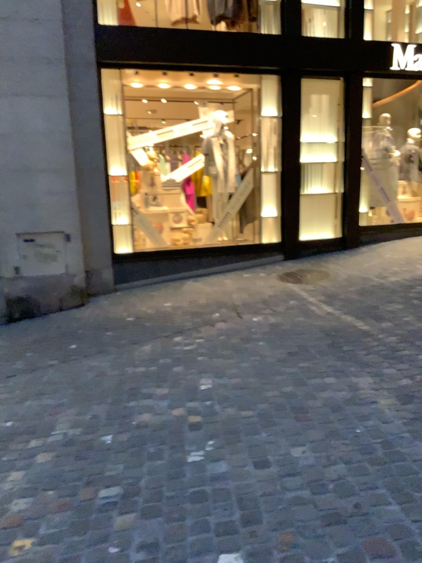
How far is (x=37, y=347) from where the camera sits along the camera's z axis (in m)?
4.58

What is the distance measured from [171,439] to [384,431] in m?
1.10

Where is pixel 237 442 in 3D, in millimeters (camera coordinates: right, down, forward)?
(141, 860, 2426)

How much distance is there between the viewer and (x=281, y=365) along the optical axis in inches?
134

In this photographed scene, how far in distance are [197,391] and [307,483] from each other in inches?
48.5

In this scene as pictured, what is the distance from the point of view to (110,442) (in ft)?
8.55

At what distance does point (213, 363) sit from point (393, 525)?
2037 mm

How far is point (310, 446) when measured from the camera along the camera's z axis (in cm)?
230

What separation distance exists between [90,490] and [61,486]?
167 millimetres

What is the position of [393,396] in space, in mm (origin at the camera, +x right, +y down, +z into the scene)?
(1057, 694, 2709)

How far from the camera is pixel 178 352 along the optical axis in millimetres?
4004

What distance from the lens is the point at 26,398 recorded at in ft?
11.2

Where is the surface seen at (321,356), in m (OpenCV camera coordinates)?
(0.82, 0.60, 3.47)

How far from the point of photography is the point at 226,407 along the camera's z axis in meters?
2.85

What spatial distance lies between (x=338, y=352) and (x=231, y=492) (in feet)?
5.78

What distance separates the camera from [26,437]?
111 inches

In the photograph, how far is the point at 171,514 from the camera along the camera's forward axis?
1937 mm
